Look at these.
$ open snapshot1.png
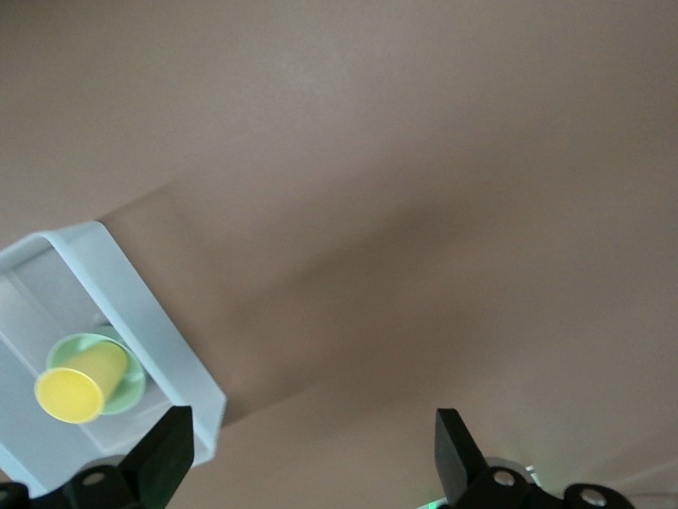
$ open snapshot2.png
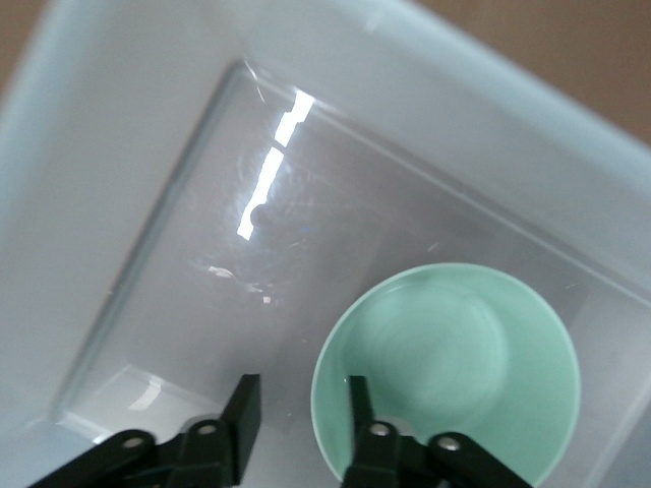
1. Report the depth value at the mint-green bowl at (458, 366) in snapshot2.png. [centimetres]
21 cm
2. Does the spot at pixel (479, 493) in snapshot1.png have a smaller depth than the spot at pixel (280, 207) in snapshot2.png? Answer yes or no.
yes
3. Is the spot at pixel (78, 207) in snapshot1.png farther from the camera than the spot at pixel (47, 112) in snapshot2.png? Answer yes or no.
yes
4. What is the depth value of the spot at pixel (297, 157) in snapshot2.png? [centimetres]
20 cm
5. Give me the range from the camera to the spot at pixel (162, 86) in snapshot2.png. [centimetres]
20 cm
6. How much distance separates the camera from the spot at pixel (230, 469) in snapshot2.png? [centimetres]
11 cm
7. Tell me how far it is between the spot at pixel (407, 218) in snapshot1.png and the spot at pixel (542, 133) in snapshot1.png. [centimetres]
18 cm
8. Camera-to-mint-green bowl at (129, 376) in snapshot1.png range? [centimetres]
55 cm
